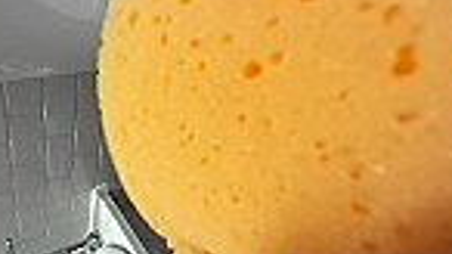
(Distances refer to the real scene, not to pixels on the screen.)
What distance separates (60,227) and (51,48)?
67.5 centimetres

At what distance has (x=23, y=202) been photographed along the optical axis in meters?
0.761

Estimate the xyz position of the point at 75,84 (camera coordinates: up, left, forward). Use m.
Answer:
(0.112, 0.402, 0.699)

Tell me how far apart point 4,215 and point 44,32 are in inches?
23.43

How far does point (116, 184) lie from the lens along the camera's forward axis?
94.7 cm

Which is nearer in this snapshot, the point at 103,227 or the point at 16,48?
the point at 16,48

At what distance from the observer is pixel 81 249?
86.3cm

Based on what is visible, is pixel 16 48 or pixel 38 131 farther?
pixel 38 131

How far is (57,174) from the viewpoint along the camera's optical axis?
0.789 meters

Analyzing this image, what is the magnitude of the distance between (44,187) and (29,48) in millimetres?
481

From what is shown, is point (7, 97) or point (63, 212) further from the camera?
point (63, 212)

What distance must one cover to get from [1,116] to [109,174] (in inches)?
15.34

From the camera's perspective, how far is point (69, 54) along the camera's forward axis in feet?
1.741

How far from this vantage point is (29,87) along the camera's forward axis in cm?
62.8

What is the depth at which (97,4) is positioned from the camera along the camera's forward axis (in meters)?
0.520

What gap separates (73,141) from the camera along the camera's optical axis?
76.9 centimetres

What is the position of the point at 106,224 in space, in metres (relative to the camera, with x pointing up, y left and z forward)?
(-0.325, 0.396, 0.861)
